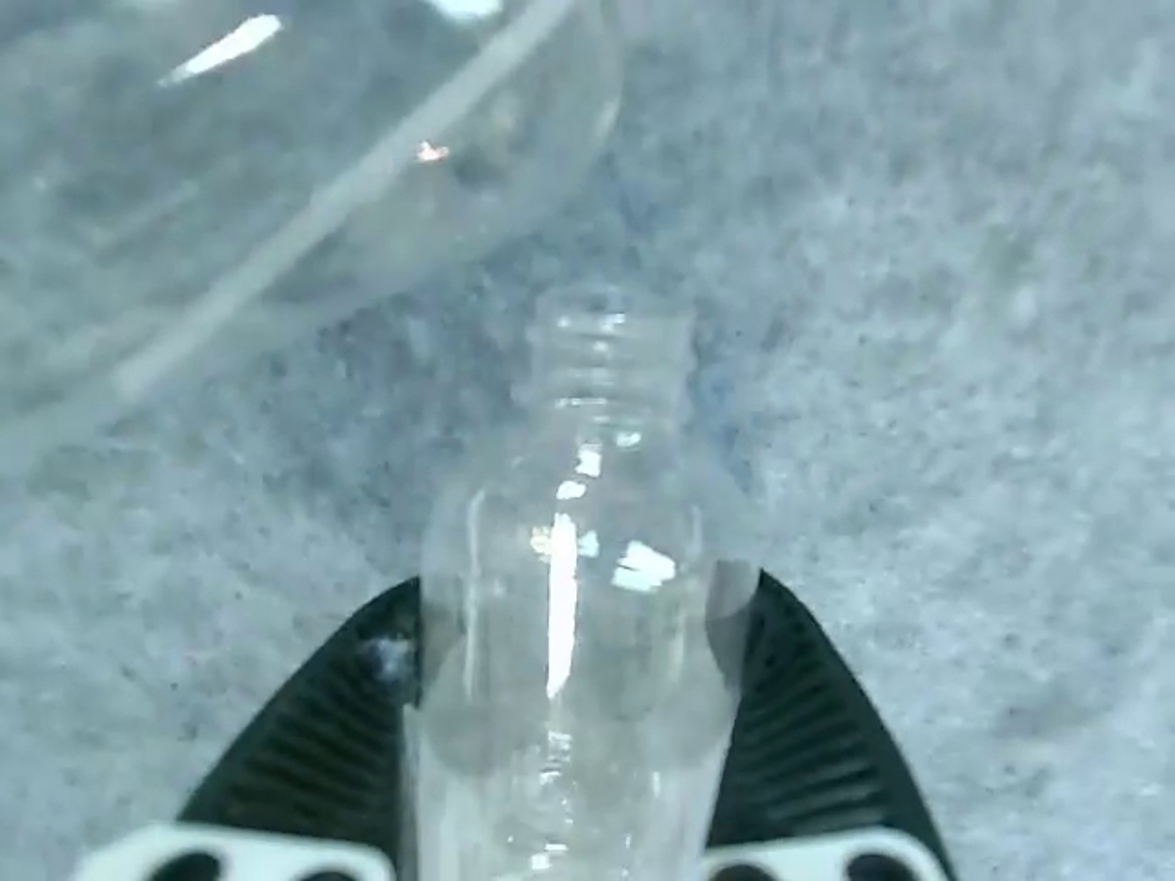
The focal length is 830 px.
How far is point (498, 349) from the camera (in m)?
0.112
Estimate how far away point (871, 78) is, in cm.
9.7
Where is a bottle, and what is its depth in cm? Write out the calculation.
Pixel: (590, 577)
Edge pixels: (422, 581), (753, 589)
Apparent size = sqrt((753 - 422)^2 + (589 - 581)^2) = 331 px
Real size ≈ 4.6 cm
Distance = focal length * real size / apparent size = 830 * 4.6 / 331 = 11.5 cm
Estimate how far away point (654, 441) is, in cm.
10.9
